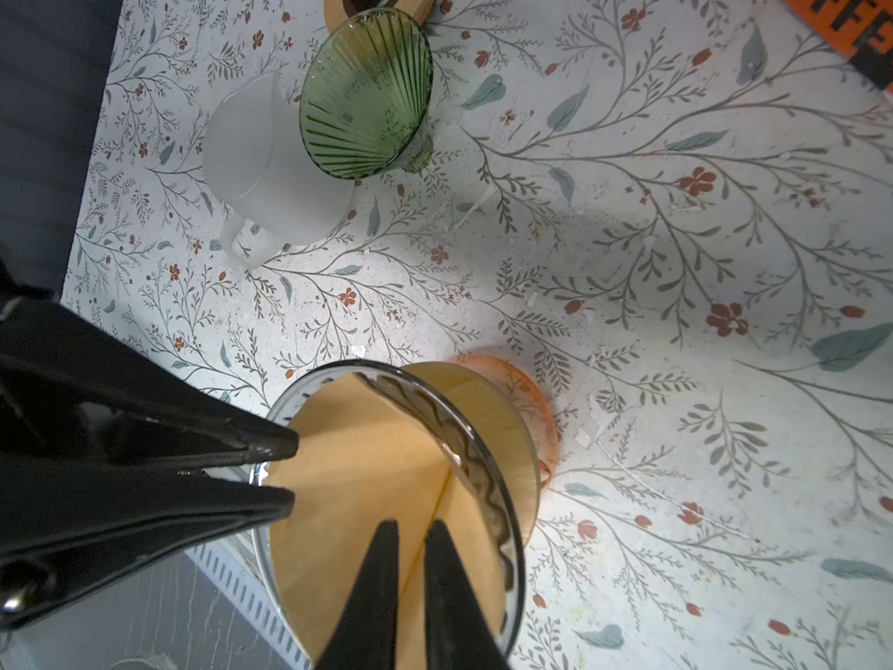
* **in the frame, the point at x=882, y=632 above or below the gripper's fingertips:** below
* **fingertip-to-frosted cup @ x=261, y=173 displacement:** 9.9cm to the left, 6.0cm up, 21.2cm forward
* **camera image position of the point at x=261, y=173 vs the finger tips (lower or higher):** higher
